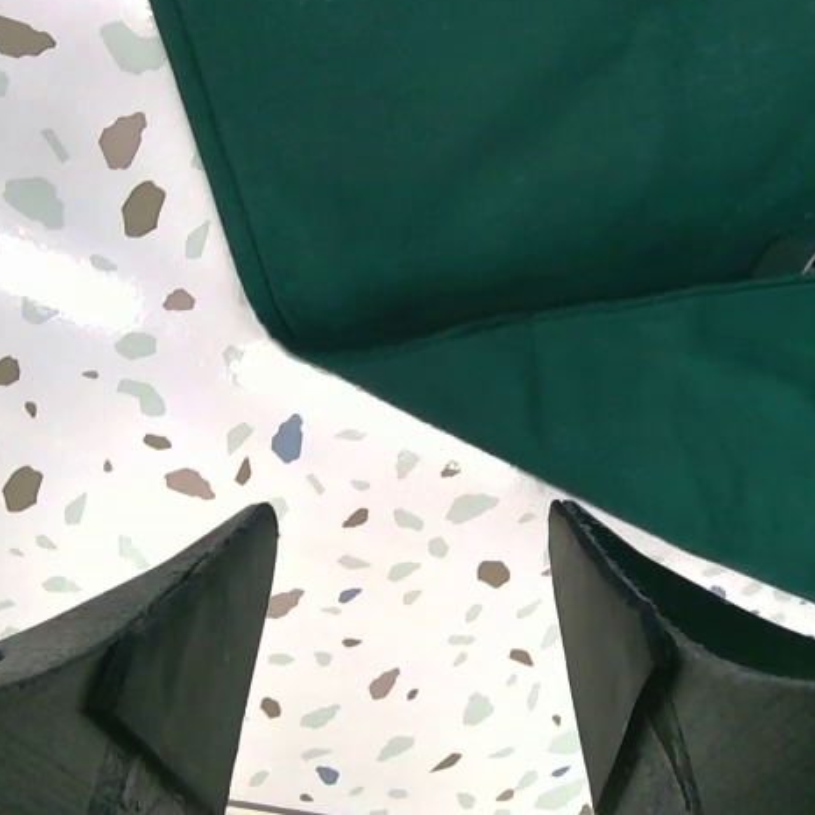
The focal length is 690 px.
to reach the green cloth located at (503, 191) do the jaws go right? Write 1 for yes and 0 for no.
1

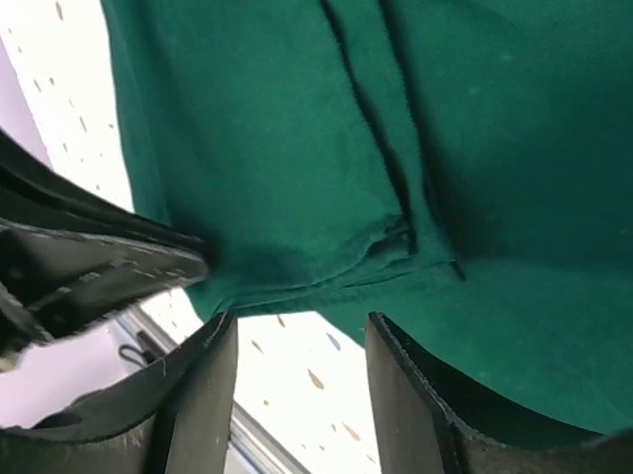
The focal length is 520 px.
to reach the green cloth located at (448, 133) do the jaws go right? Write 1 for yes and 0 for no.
1

